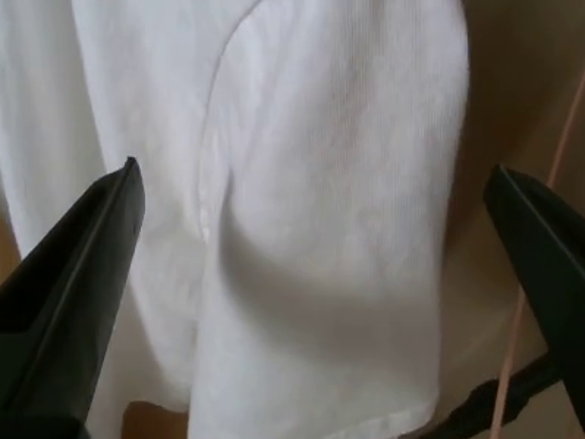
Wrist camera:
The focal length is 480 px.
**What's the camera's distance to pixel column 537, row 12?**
about 49.8 cm

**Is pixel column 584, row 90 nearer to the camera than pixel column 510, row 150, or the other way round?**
pixel column 584, row 90

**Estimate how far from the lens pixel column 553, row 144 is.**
about 54.2 cm

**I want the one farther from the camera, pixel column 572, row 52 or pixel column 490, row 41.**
pixel column 490, row 41

